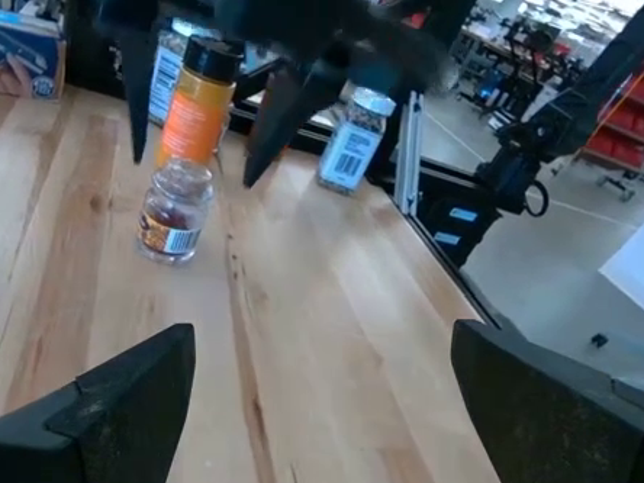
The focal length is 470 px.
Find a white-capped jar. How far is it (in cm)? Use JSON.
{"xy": [351, 147], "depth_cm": 48.6}
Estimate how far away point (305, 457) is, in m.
0.228
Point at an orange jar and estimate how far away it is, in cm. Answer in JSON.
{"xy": [203, 93], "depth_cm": 37.3}
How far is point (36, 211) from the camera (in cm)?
30.2
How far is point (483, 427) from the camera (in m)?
0.091
